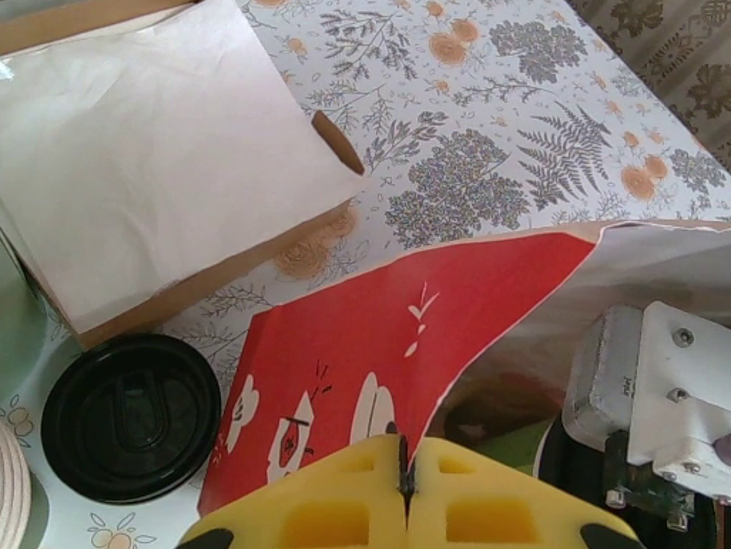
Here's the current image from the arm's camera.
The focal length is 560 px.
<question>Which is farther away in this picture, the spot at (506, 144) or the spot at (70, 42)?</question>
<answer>The spot at (506, 144).</answer>
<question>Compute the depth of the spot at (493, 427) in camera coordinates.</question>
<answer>Roughly 0.322 metres.</answer>
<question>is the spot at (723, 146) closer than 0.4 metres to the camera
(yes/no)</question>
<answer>No.</answer>
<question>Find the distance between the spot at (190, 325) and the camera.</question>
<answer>Roughly 0.370 metres.</answer>
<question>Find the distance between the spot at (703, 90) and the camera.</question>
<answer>Roughly 0.649 metres.</answer>
